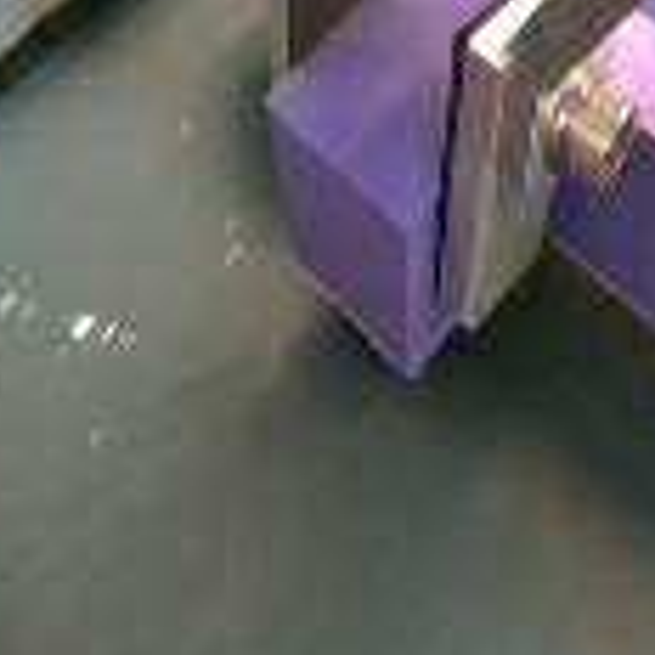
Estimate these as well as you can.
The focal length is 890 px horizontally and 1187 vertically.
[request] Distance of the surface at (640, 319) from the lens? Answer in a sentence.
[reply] The camera is 16.2 centimetres from the surface at (640, 319).
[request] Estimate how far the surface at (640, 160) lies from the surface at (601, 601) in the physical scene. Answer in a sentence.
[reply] I'd say 5.2 centimetres.
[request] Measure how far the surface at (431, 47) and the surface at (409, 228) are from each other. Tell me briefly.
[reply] 2.6 centimetres
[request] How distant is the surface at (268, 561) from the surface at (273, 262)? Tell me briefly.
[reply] Roughly 4.9 centimetres in a straight line.
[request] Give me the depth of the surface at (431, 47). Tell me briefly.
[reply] Roughly 14.2 centimetres from the viewpoint.
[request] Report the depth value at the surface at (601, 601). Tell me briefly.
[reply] Around 13.6 centimetres.
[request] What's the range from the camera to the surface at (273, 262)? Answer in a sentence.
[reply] It's roughly 17.5 centimetres from the lens.
